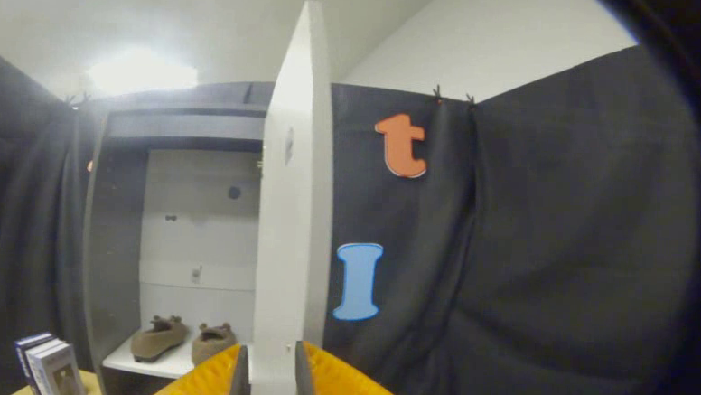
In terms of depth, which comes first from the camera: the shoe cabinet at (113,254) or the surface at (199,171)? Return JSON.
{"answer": "shoe cabinet at (113,254)"}
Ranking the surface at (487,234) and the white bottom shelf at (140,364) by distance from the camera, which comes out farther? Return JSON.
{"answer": "surface at (487,234)"}
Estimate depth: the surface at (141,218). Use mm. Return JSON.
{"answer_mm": 660}
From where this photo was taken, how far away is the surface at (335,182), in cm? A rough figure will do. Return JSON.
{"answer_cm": 104}
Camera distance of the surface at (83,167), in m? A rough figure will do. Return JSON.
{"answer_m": 0.81}
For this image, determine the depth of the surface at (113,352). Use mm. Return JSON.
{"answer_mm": 392}
